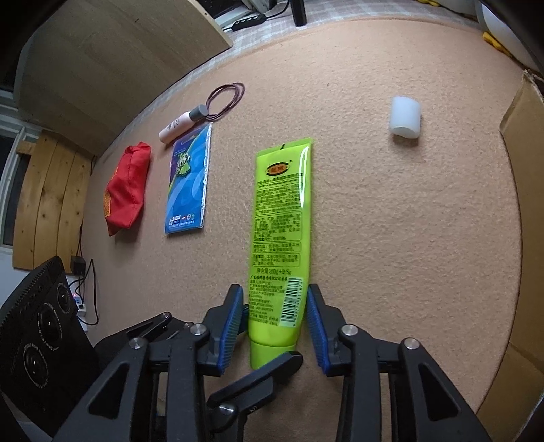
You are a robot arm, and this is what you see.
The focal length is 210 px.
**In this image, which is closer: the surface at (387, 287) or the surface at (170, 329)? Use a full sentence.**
In the comparison between the surface at (387, 287) and the surface at (170, 329), the closer to the camera is the surface at (387, 287).

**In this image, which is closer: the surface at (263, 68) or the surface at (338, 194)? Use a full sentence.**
In the comparison between the surface at (263, 68) and the surface at (338, 194), the closer to the camera is the surface at (338, 194).

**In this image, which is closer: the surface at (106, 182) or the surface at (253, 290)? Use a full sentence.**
In the comparison between the surface at (106, 182) and the surface at (253, 290), the closer to the camera is the surface at (253, 290).

